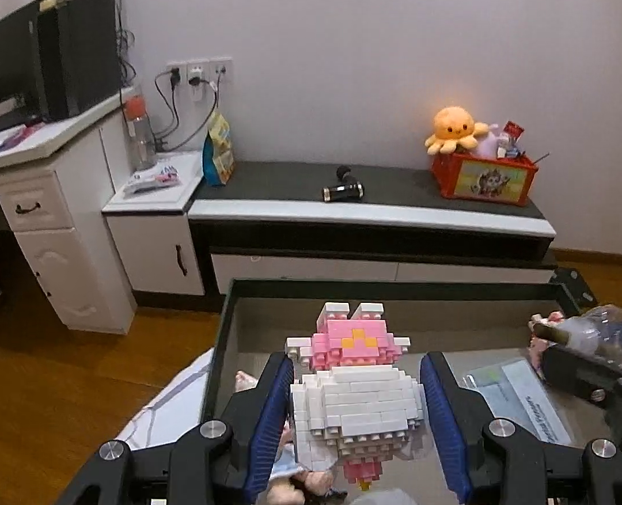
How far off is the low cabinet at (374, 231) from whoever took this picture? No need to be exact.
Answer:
1.04 m
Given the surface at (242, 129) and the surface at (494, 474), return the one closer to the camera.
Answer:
the surface at (494, 474)
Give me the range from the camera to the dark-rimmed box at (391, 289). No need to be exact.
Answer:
0.26 m
